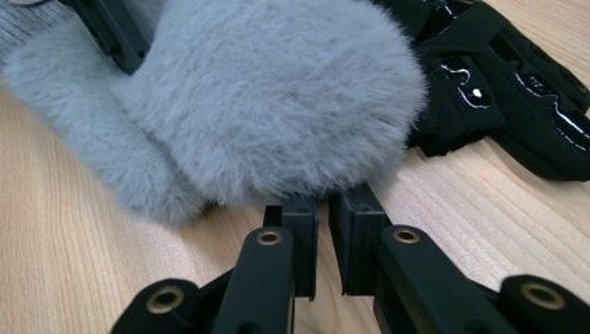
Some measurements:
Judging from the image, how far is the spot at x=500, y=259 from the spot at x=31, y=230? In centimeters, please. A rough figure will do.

21 centimeters.

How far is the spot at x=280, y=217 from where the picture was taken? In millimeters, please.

85 millimeters.

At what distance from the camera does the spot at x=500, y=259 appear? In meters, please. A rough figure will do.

0.11 meters.

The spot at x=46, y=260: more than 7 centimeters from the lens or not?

Yes.

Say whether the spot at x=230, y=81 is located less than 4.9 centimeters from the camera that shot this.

No.

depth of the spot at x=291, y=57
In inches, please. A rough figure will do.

3 inches.

